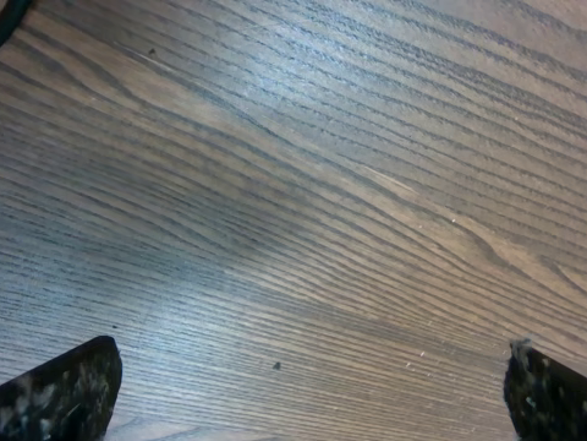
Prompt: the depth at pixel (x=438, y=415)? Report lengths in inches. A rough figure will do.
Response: 10

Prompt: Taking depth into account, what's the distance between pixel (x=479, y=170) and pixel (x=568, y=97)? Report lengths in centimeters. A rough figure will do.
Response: 6

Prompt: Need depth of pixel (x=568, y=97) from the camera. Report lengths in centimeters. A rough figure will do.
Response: 19

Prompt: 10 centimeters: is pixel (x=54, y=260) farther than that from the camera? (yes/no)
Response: Yes

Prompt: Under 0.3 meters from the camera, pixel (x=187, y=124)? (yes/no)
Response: Yes

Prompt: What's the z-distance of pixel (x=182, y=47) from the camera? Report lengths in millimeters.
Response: 147

